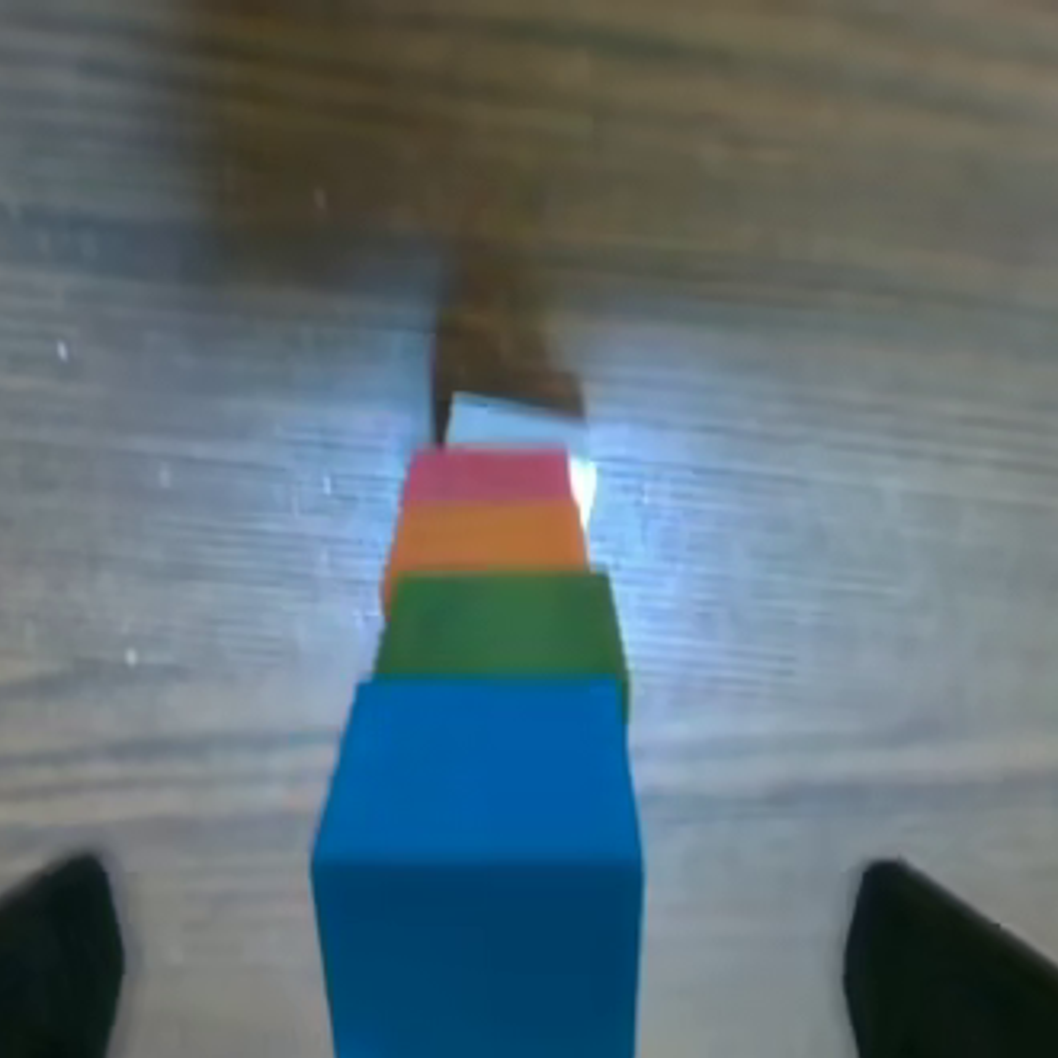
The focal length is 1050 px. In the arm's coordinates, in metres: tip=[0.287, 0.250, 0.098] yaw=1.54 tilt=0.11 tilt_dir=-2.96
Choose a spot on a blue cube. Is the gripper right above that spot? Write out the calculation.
Blue cube: at (485, 851)
Going straight down, the gripper lands at: (485, 910)
Offset right in the image ≈ 0.000 m
Offset up in the image ≈ 0.016 m
Image right, in the arm's axes = (cos(yaw), sin(yaw)) = (cos(1.54), sin(1.54)) = (0.031, 1.000)
Image up, in the arm's axes = (-sin(yaw), cos(yaw)) = (-1.000, 0.031)
Move = offset right × image right + offset up × image up = 0.000 × (0.031, 1.000) + 0.016 × (-1.000, 0.031) = (-0.016, 0.000) m
Goal = tip + move = (0.287, 0.250) + (-0.016, 0.000) = (0.271, 0.250) m
Length of the move = √((-0.016)² + 0.000²) = 0.016 m
Lined up (within 0.02 m)? 0.016 < 0.02, so yes
